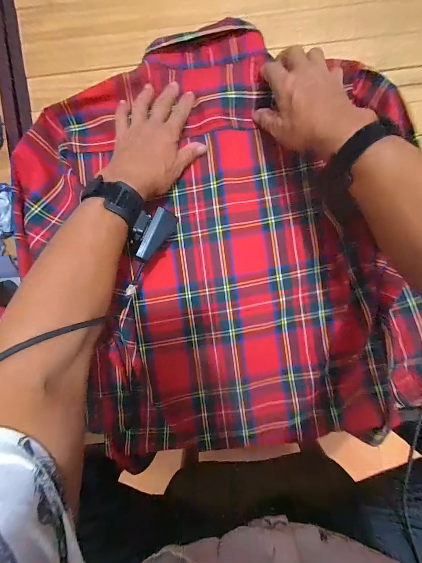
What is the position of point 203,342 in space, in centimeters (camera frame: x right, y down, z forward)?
(-1.1, 9.3, 35.8)

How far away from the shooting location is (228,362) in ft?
1.163

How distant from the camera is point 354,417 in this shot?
352 millimetres

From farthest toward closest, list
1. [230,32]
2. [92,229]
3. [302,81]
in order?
[230,32], [302,81], [92,229]

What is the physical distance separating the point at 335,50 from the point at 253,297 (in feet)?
2.648

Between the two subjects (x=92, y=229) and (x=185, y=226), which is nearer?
(x=92, y=229)

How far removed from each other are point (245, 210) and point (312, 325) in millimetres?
200

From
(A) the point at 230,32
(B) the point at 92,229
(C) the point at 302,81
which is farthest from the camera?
(A) the point at 230,32

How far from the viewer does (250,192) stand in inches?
13.84

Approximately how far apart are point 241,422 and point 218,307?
0.174 metres

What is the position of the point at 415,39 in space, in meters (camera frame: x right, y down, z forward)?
(0.485, -0.574, 0.556)

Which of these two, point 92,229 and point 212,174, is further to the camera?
point 212,174

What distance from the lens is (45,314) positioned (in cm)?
18.5

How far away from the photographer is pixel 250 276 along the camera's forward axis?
1.155 feet

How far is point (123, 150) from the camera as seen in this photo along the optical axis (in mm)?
284

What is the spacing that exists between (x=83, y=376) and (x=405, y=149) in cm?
35.3

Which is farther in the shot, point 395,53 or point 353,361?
point 395,53

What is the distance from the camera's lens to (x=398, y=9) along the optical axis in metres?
0.544

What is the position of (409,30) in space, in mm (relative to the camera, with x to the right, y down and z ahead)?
(468, -591, 552)

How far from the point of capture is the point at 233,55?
332 mm

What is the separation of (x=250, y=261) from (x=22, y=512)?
0.317 meters

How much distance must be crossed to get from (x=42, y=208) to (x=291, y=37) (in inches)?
32.88

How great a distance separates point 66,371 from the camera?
0.190 metres
